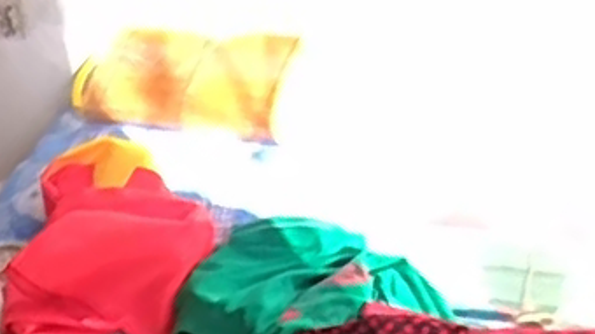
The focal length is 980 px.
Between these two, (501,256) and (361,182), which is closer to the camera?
(501,256)

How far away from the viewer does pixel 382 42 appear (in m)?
1.523

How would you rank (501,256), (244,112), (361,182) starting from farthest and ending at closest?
(361,182) > (501,256) > (244,112)

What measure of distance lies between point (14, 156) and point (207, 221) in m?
0.655

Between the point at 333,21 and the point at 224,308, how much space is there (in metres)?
0.603

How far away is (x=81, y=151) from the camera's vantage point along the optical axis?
4.038 ft

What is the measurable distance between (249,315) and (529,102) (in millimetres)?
624

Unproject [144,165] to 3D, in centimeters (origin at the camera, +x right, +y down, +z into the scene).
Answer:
(-19.1, -0.2, 121.1)

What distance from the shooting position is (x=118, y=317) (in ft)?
3.683

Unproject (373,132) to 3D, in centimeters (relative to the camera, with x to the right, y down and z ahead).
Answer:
(12.5, -5.8, 162.0)

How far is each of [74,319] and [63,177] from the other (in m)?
0.214

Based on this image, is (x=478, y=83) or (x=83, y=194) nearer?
(x=83, y=194)

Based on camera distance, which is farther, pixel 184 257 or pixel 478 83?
pixel 478 83

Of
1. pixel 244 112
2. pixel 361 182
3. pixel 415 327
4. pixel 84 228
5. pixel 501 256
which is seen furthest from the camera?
pixel 361 182

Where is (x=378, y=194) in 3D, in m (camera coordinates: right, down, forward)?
(0.138, 0.048, 1.684)

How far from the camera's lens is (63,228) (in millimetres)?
1110

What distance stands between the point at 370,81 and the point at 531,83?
10.06 inches

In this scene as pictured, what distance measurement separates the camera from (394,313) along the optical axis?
1024mm

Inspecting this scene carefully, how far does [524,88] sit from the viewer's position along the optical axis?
1.452 m

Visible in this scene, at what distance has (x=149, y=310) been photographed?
1.120m

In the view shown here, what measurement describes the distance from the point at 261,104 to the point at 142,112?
17.5 centimetres

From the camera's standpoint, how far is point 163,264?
3.607 ft

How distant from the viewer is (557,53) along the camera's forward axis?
1353 mm
